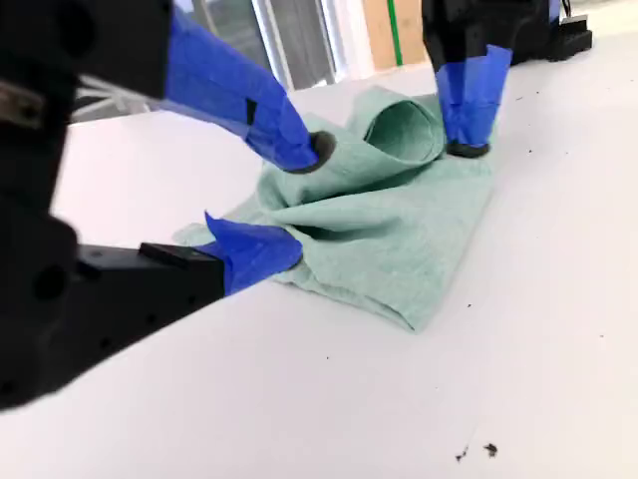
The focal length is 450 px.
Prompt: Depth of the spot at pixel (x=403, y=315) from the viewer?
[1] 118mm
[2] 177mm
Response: 2

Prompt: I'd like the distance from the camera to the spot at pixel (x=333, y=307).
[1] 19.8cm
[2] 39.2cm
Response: 1

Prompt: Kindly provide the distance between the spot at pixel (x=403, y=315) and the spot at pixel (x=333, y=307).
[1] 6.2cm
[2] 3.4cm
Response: 2

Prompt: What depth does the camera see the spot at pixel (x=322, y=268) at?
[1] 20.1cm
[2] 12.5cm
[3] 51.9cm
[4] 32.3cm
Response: 1

